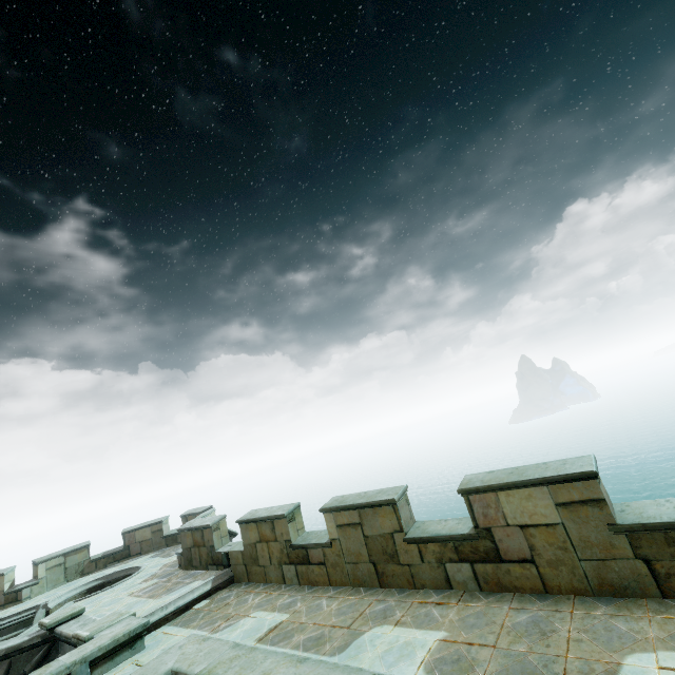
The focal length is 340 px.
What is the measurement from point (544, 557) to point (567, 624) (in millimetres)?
974

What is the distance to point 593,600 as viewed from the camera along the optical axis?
5.20 m

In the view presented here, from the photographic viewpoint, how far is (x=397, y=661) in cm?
508

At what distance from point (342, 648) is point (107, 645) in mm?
5613

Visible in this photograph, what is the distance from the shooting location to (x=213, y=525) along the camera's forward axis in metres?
11.7

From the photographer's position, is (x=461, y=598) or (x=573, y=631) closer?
(x=573, y=631)

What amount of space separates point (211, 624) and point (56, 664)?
3.04m

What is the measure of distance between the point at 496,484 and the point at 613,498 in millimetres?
81495

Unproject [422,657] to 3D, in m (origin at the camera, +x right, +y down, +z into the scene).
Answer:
(1.26, 4.76, 5.02)

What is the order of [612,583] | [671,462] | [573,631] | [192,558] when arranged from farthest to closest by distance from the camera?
1. [671,462]
2. [192,558]
3. [612,583]
4. [573,631]

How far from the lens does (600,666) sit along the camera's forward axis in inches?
159

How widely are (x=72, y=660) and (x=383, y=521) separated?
709cm

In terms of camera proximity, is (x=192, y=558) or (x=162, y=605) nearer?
(x=162, y=605)

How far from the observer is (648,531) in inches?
195

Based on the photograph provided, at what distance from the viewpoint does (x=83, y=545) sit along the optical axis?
17500 mm

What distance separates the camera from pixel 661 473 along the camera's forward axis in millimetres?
76062

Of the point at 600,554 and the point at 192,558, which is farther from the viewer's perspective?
the point at 192,558

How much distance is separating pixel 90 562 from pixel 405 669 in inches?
783

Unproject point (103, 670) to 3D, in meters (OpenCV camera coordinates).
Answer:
(-5.09, 7.24, 7.35)

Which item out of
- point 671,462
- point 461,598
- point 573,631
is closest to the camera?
point 573,631

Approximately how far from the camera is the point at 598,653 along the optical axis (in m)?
4.22

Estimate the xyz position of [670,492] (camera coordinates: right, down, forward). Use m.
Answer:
(56.72, 26.34, 57.53)

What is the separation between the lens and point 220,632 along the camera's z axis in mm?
7711
